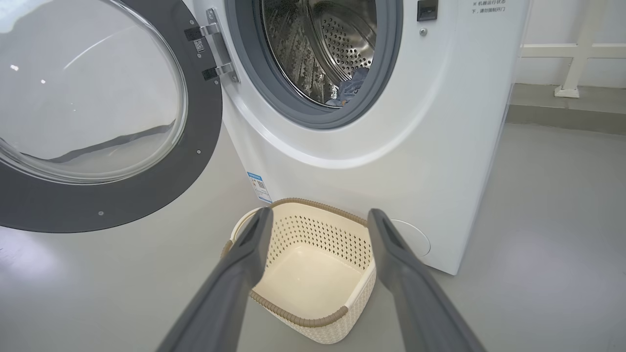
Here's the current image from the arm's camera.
distance from camera to the surface at (416,135)?
approx. 0.321 m

How long would a straight line from the surface at (88,72) to the door at pixel (146,195) be?
approx. 0.236 m

Hey, which is nearer the camera, the drum at pixel (343,38) or the door at pixel (146,195)?
the door

Would you say the clothes at pixel (353,80) sits under 0.3 m away from the camera? Return a boolean.
false

How much more distant than the surface at (489,45) is the surface at (353,204)?
approx. 0.258 m

